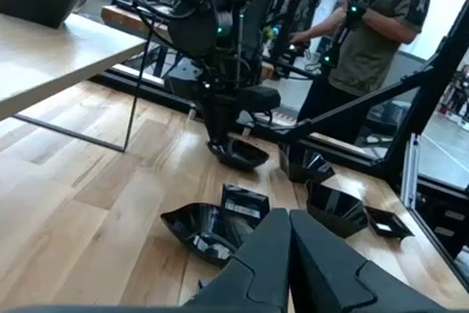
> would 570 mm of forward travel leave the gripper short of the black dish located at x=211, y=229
No.
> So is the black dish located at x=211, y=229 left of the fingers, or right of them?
left
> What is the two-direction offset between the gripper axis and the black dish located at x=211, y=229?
57 mm to the left, 139 mm down.
